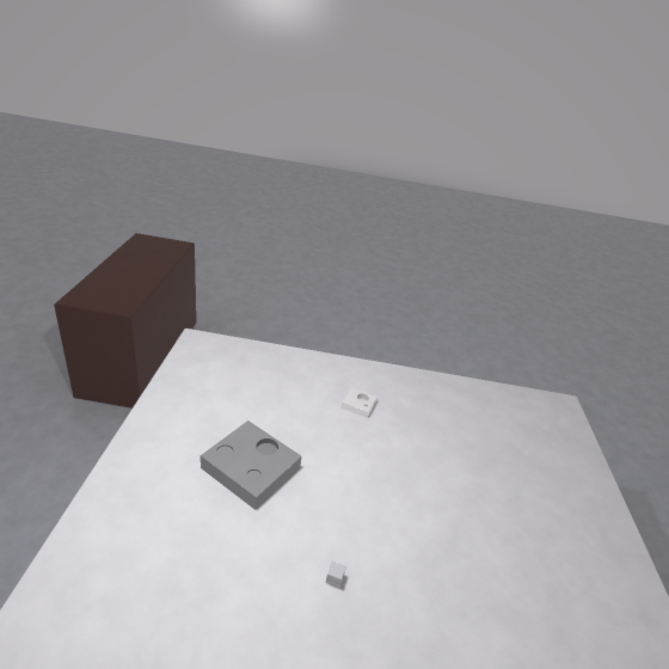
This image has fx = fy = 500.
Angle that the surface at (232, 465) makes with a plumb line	90 degrees
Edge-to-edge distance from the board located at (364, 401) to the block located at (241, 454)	20 centimetres
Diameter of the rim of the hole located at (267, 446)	4 centimetres
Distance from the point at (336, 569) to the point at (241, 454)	27 centimetres
